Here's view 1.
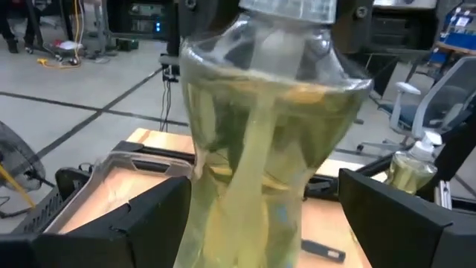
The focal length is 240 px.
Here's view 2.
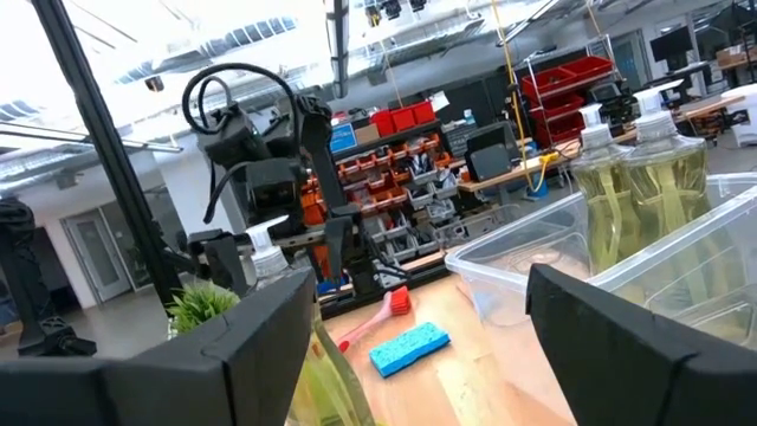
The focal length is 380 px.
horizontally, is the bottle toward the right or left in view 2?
right
